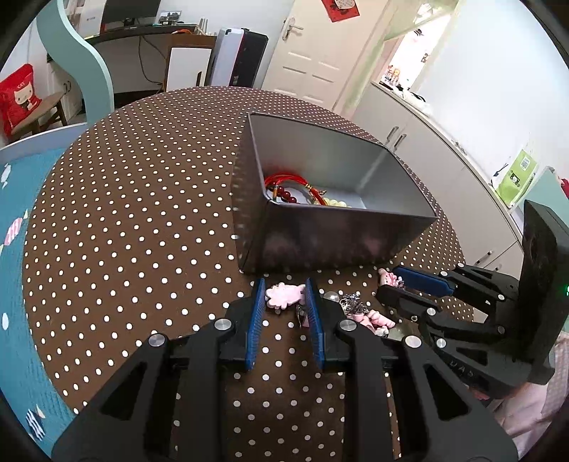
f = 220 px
Seen from the camera, the spot at (410,138) lies at a depth of 86.3 cm.
Seen from the camera, the grey metal box at (341,227) lies at a depth of 11.5 cm.
Seen from the camera, the flat pink charm at (283,295) lies at a depth of 12.8 cm.
Seen from the camera, the brown dotted table at (142,213) lies at a depth of 13.6 cm.
Seen from the camera, the spot at (209,328) lies at a depth of 7.4 cm.
Seen from the camera, the spot at (367,199) lies at a depth of 22.0 cm.
The camera's distance to the spot at (388,129) comes out to 97.4 cm.
Of the spot at (454,202) and the spot at (129,183), the more distant from the viewpoint is the spot at (454,202).
